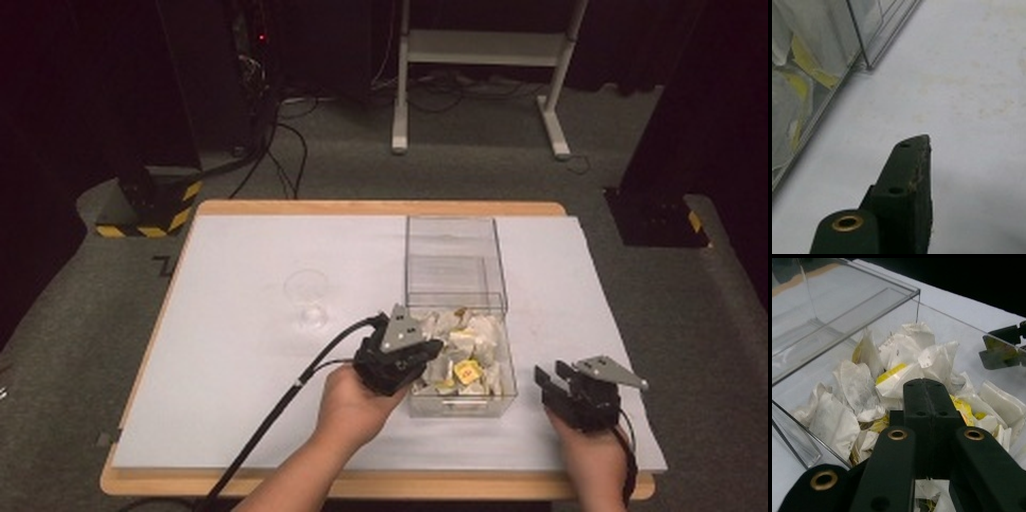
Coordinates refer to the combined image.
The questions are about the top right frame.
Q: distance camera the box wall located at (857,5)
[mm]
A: 158
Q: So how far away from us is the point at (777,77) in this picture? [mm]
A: 137
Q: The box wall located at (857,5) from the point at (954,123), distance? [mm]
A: 64
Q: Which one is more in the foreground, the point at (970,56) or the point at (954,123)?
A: point at (954,123)
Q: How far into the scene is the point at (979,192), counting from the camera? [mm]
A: 129
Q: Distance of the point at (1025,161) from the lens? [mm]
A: 133
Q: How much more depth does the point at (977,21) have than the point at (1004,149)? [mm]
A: 56
